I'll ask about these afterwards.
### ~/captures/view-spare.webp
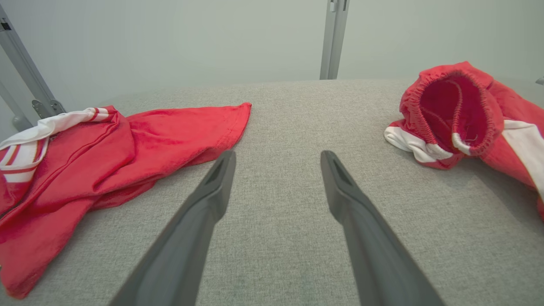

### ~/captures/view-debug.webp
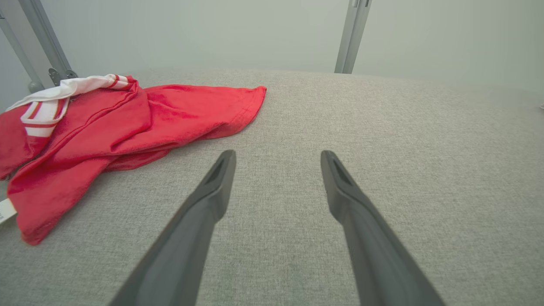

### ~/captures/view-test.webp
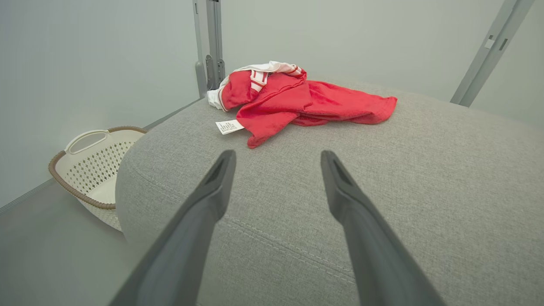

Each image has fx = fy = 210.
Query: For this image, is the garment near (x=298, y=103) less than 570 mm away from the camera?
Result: Yep
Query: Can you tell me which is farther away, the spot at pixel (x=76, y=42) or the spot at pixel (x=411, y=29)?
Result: spot at pixel (x=411, y=29)
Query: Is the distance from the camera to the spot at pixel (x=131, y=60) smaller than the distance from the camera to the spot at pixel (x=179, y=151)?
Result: Nope
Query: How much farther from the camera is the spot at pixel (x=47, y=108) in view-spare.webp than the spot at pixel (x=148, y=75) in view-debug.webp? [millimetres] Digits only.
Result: 270
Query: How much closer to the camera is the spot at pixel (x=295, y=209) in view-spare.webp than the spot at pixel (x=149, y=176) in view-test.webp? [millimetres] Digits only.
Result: 58
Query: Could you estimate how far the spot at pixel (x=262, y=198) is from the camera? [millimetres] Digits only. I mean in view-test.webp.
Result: 216
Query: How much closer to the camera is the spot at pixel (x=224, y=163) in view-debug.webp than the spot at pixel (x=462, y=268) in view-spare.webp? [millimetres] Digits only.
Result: 59
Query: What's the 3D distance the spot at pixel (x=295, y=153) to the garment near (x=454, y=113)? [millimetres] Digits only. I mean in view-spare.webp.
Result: 162
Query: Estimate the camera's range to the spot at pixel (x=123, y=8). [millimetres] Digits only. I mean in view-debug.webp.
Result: 564
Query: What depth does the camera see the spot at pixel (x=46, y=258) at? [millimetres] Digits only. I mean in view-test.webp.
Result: 358
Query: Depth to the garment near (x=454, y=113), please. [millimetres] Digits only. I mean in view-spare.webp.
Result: 200
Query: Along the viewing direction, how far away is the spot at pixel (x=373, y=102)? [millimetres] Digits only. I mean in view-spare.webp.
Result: 332
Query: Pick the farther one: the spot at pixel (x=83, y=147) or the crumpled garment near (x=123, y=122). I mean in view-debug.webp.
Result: crumpled garment near (x=123, y=122)
